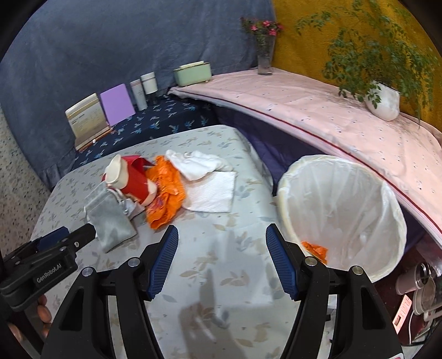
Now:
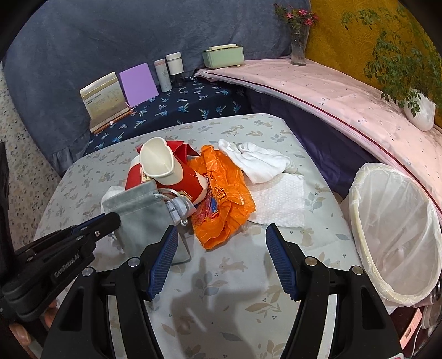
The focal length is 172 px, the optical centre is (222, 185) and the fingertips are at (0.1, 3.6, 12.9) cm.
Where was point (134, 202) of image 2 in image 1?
[98, 197]
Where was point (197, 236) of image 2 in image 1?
[148, 222]
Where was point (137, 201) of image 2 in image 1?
[99, 196]
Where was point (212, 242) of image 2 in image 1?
[157, 224]
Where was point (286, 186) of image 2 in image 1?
[219, 181]
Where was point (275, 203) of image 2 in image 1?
[208, 195]
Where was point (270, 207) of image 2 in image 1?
[204, 198]
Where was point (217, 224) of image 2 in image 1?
[162, 212]
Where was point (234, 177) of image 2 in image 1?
[175, 176]
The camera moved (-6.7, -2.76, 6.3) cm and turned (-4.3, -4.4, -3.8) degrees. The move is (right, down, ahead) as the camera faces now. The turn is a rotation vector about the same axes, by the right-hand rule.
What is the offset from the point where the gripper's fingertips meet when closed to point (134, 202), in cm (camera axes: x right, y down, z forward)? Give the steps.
In image 1: (98, 197)
Lens distortion: noticeable, but triangulation still works here
Without the rotation = (98, 197) rotated by (4.3, 4.4, 3.8) degrees = (117, 176)
Parallax in y = 176 − 202 = -26 px
Pixels from centre = 176 − 185 = -9 px
Depth = (focal length × move down − pixels from centre × move ahead) / parallax = (172 × (-2.76) − (-9) × 6.3) / (-26) = (-474.72 − (-56.7)) / (-26) = -418.02 / (-26) = 16.1 cm
Right of the camera ≈ -9.0 cm
Down from the camera ≈ 1.7 cm
From the fingertips = (right, down, depth) − fingertips = (-9.0, 1.7, 16.1) − (0.1, 3.6, 12.9) = (-9.1, -1.9, 3.2) cm
Between the fingers? no
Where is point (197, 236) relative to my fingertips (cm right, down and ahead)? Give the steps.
In image 1: (148, 222)
Lens distortion: too large to triangulate
Depth ≈ 18.4 cm
Right of the camera ≈ -2.8 cm
Down from the camera ≈ 5.6 cm
From the fingertips = (right, down, depth) − fingertips = (-2.8, 5.6, 18.4) − (0.1, 3.6, 12.9) = (-2.9, 2.0, 5.5) cm
Between the fingers? no
